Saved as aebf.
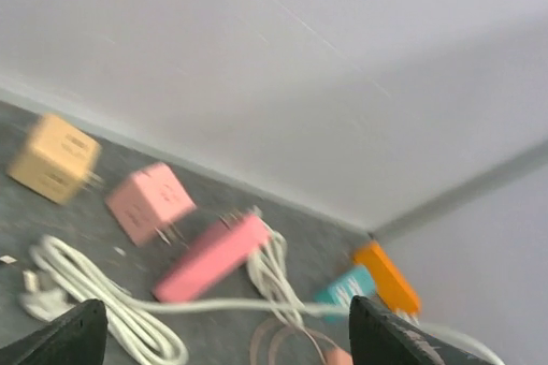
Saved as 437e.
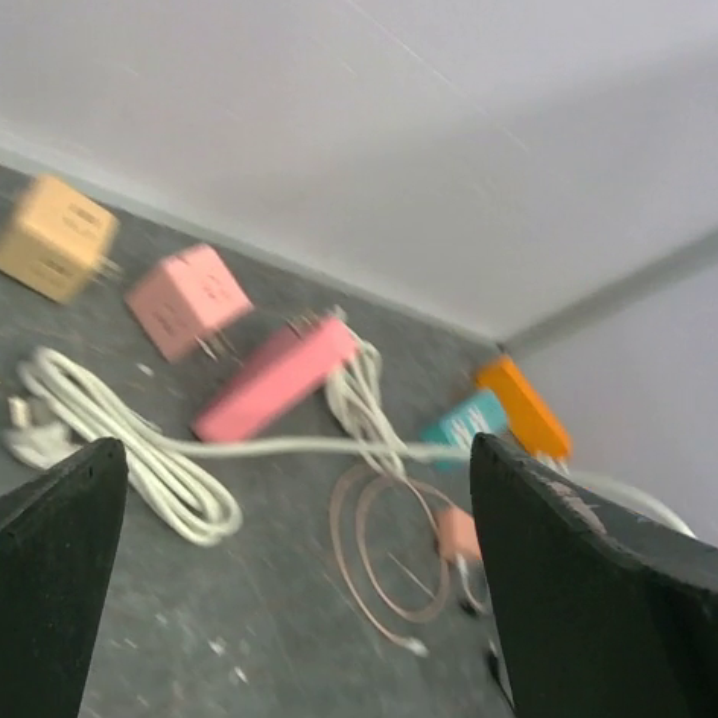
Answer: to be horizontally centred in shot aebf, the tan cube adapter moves right.
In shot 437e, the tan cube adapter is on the left.
